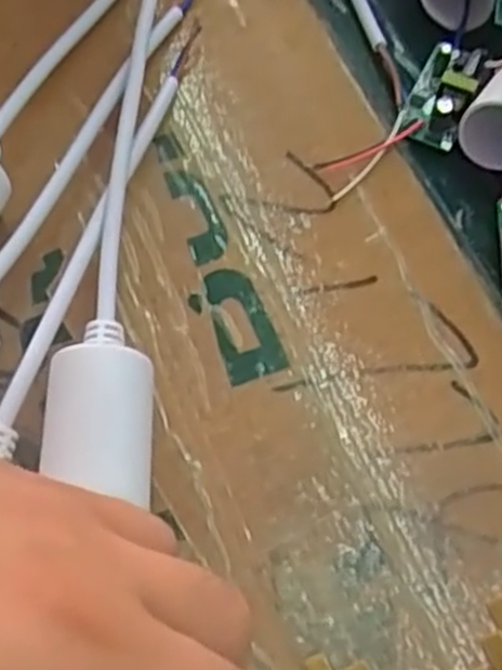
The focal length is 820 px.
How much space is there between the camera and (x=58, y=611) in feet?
0.468

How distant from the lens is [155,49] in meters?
0.284

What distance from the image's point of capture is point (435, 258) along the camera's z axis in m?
0.265

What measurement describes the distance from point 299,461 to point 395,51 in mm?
160

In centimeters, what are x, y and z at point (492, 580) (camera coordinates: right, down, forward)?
(6.5, 6.6, 22.4)

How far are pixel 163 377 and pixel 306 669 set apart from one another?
0.288ft

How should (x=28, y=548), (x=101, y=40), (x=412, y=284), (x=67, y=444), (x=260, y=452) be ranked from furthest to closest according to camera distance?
(x=101, y=40)
(x=412, y=284)
(x=260, y=452)
(x=67, y=444)
(x=28, y=548)

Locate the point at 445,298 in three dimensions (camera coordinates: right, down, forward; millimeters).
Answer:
(60, -11, 259)

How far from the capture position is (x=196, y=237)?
259mm

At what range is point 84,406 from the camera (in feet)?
0.695

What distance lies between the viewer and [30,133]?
266 mm

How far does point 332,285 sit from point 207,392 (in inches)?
2.09

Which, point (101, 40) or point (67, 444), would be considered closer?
point (67, 444)

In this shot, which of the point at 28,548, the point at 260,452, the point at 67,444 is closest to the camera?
the point at 28,548

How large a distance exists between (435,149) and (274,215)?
0.207ft

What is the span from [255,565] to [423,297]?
98 mm

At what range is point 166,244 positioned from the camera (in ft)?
0.840

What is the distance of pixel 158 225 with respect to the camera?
260mm

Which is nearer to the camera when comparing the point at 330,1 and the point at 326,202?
the point at 326,202

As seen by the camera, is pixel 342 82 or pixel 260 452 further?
pixel 342 82

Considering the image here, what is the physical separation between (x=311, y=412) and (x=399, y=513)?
0.122ft

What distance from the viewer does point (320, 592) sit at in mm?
219

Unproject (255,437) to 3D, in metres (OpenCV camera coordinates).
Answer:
(0.001, 0.029, 0.234)
